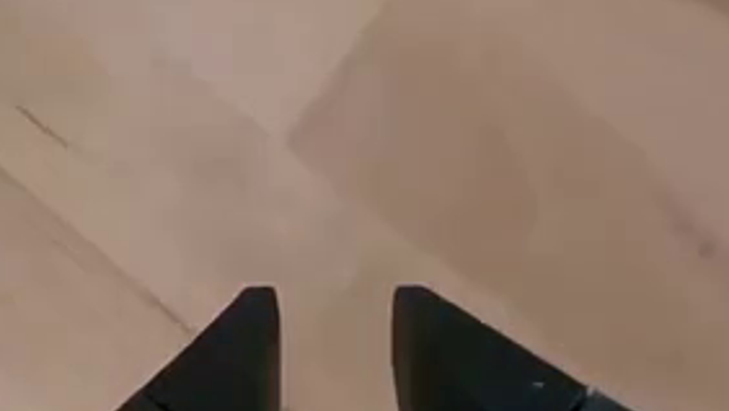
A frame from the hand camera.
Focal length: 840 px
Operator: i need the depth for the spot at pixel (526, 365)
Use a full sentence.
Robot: The spot at pixel (526, 365) is at a depth of 85mm.
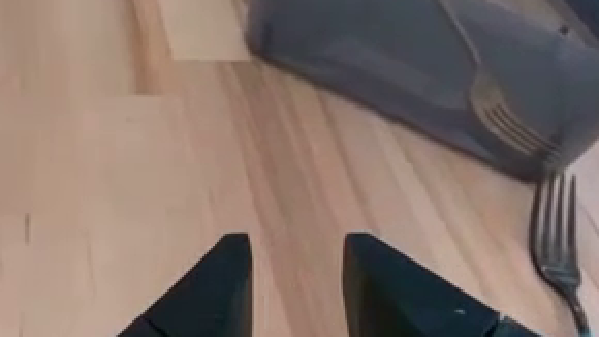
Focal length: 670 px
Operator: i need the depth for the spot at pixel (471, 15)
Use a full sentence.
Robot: The spot at pixel (471, 15) is at a depth of 291mm.
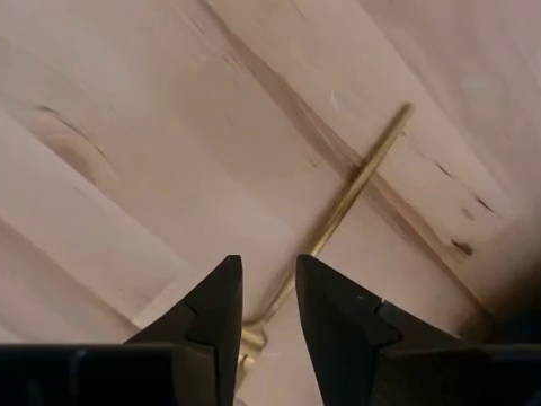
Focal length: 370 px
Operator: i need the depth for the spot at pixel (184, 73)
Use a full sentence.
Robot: The spot at pixel (184, 73) is at a depth of 152mm.
